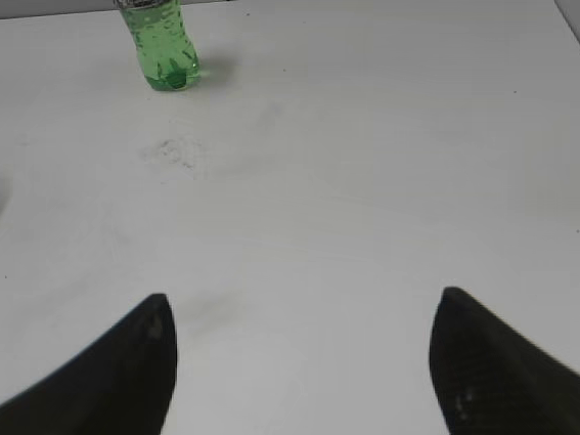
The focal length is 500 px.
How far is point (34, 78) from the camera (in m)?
0.563
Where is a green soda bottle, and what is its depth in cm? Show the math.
Pixel: (168, 58)
Endpoints: (138, 48), (185, 33)
Size in the image = √((185 - 138)² + (48 - 33)²) = 49 px
Physical size ≈ 4.9 cm
Depth = focal length × physical size / size in the image = 500 × 4.9 / 49 = 50.0 cm
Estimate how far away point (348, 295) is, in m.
0.383
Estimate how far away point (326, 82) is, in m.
0.529
